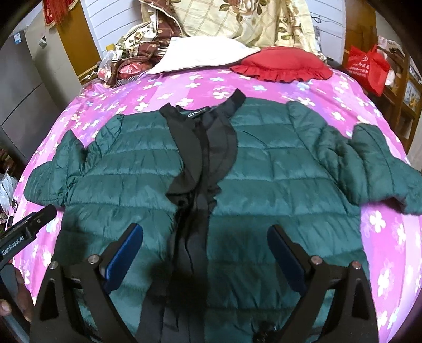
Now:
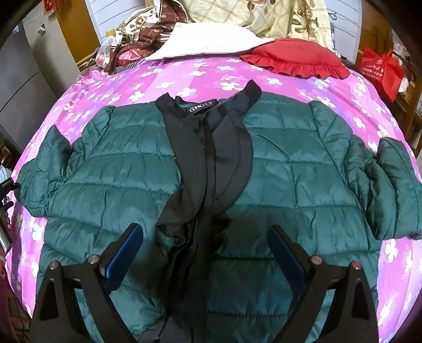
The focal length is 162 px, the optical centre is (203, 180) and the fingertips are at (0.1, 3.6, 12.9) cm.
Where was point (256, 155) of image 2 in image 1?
[240, 145]
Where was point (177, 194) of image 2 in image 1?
[181, 174]
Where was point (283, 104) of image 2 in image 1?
[263, 105]
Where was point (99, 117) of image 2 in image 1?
[112, 123]
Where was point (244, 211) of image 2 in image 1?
[231, 183]
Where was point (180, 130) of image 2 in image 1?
[181, 130]
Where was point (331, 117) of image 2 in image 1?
[304, 112]
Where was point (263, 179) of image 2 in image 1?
[246, 161]
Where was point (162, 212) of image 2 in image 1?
[169, 187]
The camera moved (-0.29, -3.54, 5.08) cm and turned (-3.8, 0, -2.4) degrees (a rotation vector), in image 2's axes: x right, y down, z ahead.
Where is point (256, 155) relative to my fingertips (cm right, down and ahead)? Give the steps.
Match in image 1: (240, 145)
Lens distortion: small
Corrected for the turn = (240, 145) rotated by (3.8, 0, 2.4) degrees = (242, 135)
Parallax in y = 135 - 155 = -20 px
Pixels from centre = 135 - 180 = -45 px
Depth = (focal length * move down - pixels from centre * move ahead) / parallax = (162 * (-3.54) - (-45) * 5.08) / (-20) = (-573.48 - (-228.6)) / (-20) = -344.88 / (-20) = 17.2 cm
Right of the camera ≈ 5.9 cm
Down from the camera ≈ -2.8 cm
Offset = (right, down, depth) - fingertips = (5.9, -2.8, 17.2) - (0.1, 3.6, 12.9) = (5.8, -6.4, 4.3) cm
Would the fingertips close on that exact spot? no
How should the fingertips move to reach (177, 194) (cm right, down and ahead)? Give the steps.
Match in image 1: (181, 174)
Lens distortion: small
Corrected for the turn = (181, 174) rotated by (3.8, 0, 2.4) degrees = (181, 162)
Parallax in y = 162 - 194 = -32 px
Pixels from centre = 162 - 180 = -18 px
Depth = (focal length * move down - pixels from centre * move ahead) / parallax = (162 * (-3.54) - (-18) * 5.08) / (-32) = (-573.48 - (-91.44)) / (-32) = -482.04 / (-32) = 15.1 cm
Right of the camera = (x - centre x) * depth / focal length = (177 - 203) * 15.1 / 162 = -2.4 cm
Down from the camera = (y - centre y) * depth / focal length = (194 - 180) * 15.1 / 162 = 1.3 cm
Offset = (right, down, depth) - fingertips = (-2.4, 1.3, 15.1) - (0.1, 3.6, 12.9) = (-2.5, -2.3, 2.2) cm
Would the fingertips close on that exact spot? no
